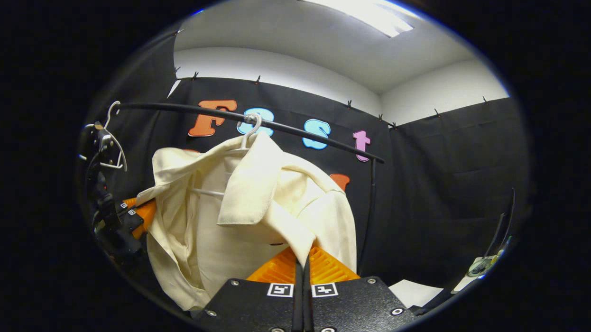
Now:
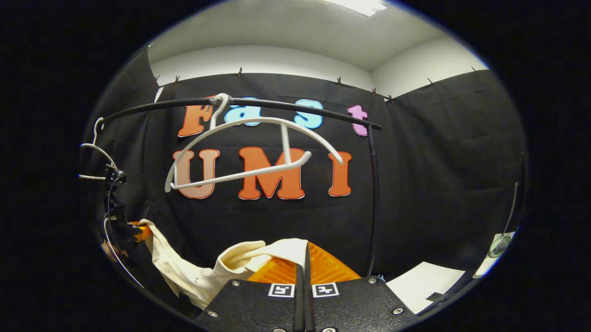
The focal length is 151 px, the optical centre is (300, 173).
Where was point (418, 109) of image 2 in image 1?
[419, 139]
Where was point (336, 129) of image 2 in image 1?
[339, 151]
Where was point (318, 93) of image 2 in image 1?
[328, 114]
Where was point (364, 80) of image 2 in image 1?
[372, 104]
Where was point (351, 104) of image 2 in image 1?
[357, 128]
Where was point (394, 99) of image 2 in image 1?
[398, 127]
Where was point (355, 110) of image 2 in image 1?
[359, 135]
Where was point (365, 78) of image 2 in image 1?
[373, 101]
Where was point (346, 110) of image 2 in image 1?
[352, 134]
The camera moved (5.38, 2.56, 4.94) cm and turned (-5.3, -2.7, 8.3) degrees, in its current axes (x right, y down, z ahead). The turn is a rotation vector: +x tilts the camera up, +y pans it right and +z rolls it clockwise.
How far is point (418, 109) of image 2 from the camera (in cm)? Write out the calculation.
Same point in image 1: (419, 139)
Lens distortion: too large to triangulate
Depth by eye ~ 90.9 cm
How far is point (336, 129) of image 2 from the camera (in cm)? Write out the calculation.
Same point in image 1: (339, 151)
Lens distortion: too large to triangulate
Depth by eye ~ 102.3 cm
